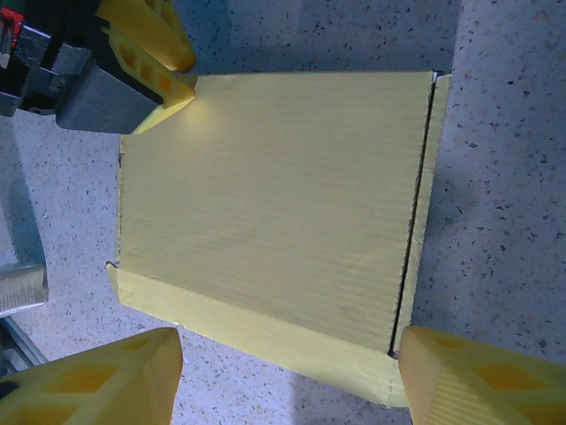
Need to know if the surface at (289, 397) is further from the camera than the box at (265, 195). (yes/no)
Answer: Yes.
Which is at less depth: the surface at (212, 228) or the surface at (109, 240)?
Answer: surface at (212, 228)
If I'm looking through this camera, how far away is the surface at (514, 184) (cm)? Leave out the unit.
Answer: 16.5
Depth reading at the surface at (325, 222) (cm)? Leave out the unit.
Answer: 17.5
